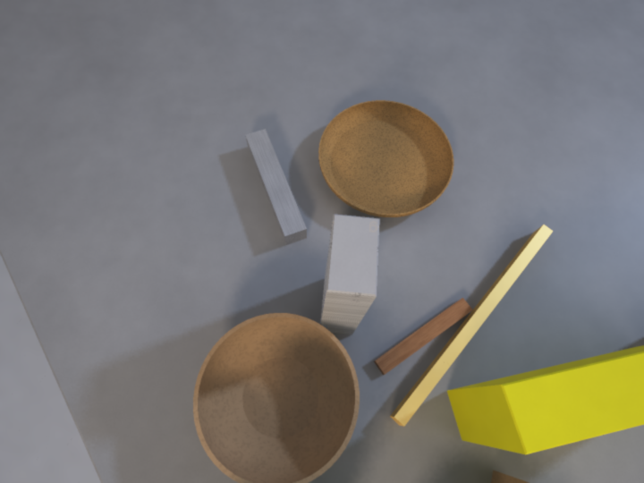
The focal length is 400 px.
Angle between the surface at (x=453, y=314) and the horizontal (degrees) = 0
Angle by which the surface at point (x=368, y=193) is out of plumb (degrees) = 90
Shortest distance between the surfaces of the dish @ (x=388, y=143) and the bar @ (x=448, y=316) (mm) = 74
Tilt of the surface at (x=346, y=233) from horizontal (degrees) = 0
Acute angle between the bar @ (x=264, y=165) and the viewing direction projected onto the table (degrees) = 26
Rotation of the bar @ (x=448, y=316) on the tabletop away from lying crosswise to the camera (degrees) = 34
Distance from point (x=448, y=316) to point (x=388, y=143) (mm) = 157
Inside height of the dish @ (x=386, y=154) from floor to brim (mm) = 14
